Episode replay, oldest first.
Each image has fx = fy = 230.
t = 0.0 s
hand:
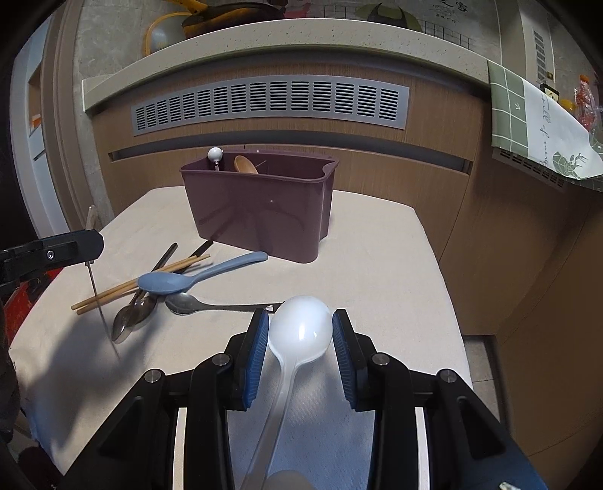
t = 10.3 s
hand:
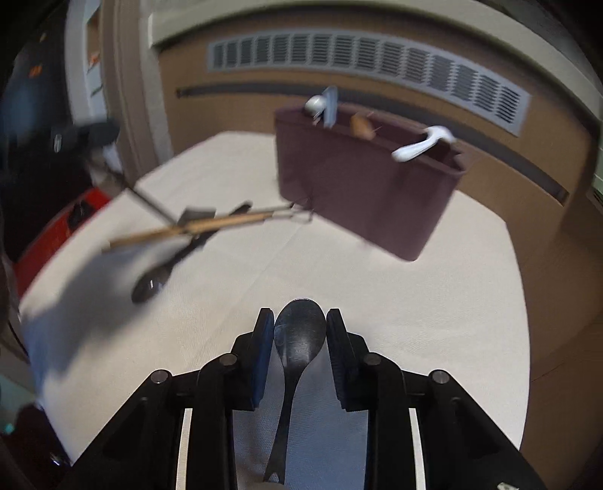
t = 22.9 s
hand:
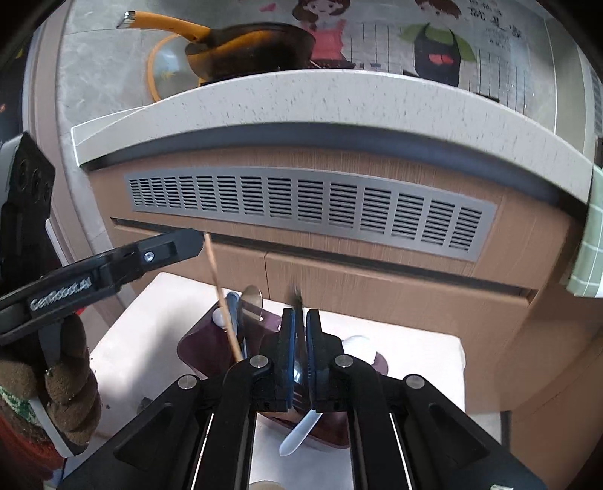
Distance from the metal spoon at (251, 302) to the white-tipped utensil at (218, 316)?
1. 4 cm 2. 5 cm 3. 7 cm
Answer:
2.
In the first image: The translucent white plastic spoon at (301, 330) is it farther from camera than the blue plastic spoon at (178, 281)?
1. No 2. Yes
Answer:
1.
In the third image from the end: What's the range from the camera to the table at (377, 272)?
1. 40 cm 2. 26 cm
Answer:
2.
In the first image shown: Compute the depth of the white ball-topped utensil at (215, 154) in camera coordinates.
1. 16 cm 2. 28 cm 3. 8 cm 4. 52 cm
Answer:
2.
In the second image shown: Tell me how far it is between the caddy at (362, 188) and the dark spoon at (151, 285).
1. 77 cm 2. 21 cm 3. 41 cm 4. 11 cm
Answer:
2.
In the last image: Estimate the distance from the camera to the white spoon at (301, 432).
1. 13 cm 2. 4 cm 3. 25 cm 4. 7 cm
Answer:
1.
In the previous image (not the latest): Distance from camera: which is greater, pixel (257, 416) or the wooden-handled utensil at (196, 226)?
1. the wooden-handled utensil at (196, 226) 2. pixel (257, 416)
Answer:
1.
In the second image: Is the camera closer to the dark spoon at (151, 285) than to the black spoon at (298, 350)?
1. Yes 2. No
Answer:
2.
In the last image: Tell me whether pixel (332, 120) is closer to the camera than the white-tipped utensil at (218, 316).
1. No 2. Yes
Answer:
2.
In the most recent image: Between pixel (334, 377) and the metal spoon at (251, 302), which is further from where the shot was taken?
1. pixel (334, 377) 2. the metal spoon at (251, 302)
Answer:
2.
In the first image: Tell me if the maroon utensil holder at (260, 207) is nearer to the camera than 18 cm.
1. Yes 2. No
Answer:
2.
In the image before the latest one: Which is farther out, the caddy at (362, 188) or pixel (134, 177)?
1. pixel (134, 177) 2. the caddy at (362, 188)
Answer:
1.
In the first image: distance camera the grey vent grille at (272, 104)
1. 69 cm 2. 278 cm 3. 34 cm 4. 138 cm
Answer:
3.
